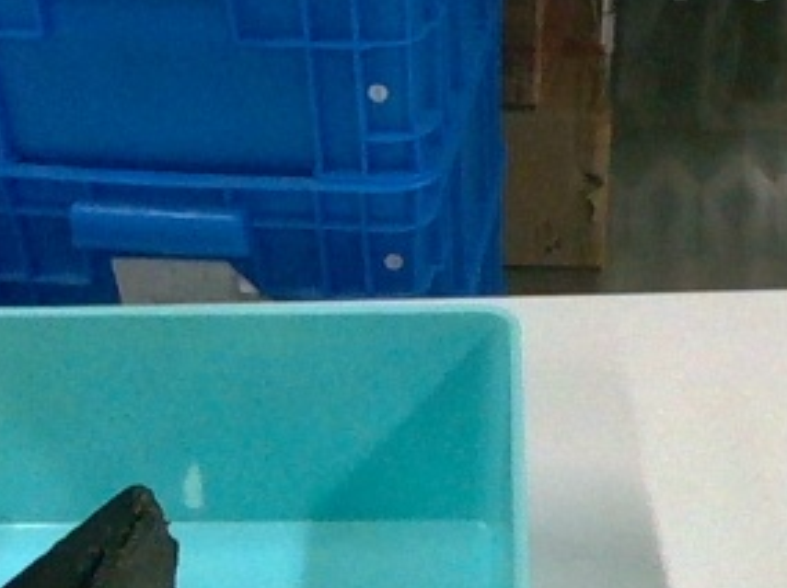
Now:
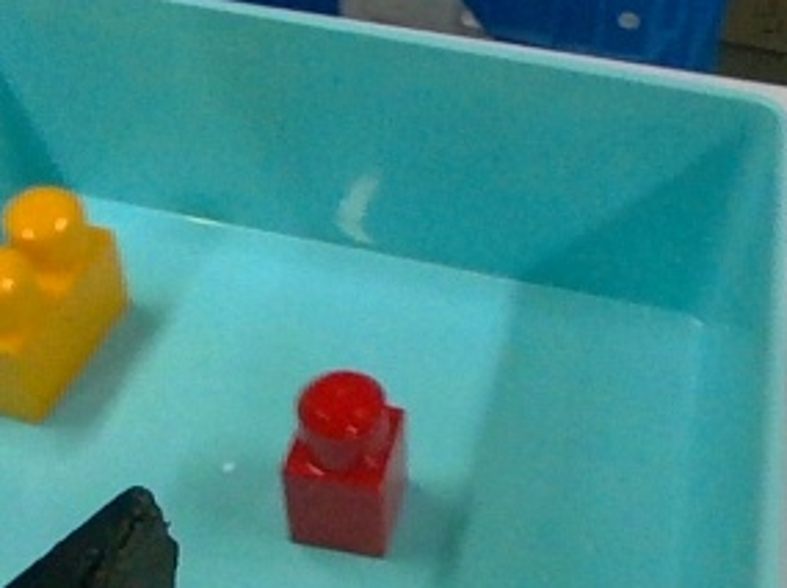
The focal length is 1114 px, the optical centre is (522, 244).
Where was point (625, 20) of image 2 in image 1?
[390, 262]
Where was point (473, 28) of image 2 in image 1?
[249, 294]
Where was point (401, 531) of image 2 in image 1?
out of view
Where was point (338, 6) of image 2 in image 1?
[118, 296]
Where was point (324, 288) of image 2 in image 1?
hidden
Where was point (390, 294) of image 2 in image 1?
[183, 560]
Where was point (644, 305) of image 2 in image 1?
[432, 520]
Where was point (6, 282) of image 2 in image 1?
out of view
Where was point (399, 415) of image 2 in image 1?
out of view
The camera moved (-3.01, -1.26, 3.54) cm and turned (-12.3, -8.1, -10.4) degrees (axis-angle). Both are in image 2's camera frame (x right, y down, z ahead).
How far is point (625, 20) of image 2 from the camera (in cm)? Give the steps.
Same point in image 1: (390, 262)
Lens distortion: small
With the camera's turn undone = (390, 262) rotated by (12.3, 8.1, 10.4) degrees = (568, 11)
Parallax in x = 568 - 625 = -57 px
Pixels from centre = 568 - 522 = 46 px
Depth = (focal length * move right - pixels from centre * move ahead) / parallax = (1114 * (-3.01) - 46 * 3.54) / (-57) = (-3353.14 - 162.84) / (-57) = -3515.98 / (-57) = 61.7 cm
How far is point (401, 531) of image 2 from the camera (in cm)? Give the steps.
Same point in image 1: out of view, so can't triangulate
Estimated depth: about 35.6 cm
